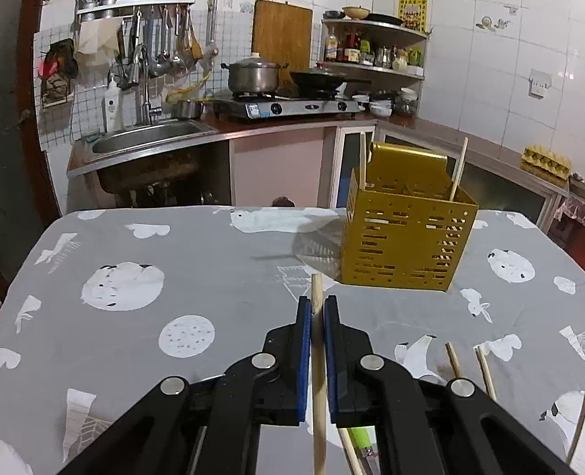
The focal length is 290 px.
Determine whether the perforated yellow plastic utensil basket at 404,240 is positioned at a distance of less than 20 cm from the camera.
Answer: no
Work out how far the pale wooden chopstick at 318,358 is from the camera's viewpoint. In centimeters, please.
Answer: It's about 11.1 cm away.
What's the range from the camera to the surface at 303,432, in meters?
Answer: It's about 0.202 m away.
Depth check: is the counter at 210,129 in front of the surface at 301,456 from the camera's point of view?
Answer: no
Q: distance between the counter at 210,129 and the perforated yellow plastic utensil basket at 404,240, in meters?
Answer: Roughly 0.967 m in a straight line.
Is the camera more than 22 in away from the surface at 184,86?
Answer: yes
